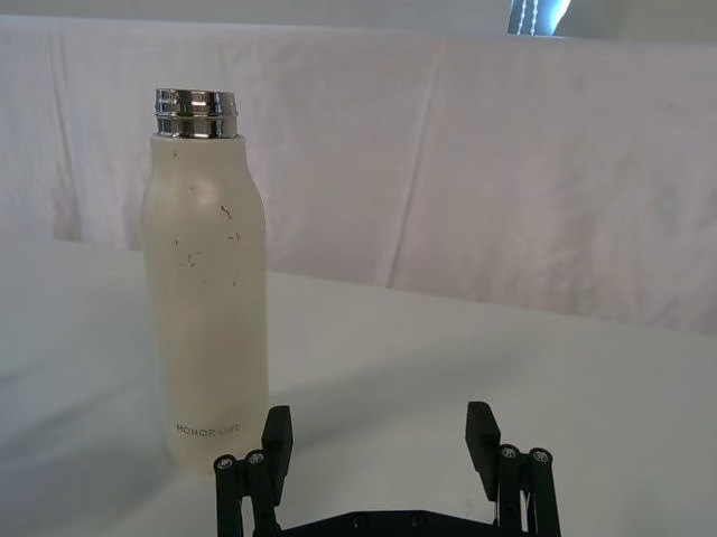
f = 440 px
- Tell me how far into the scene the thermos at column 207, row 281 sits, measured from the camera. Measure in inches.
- Approximately 9in.
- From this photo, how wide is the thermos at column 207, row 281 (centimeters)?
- Approximately 6cm.
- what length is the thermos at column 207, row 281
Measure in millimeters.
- Approximately 218mm.
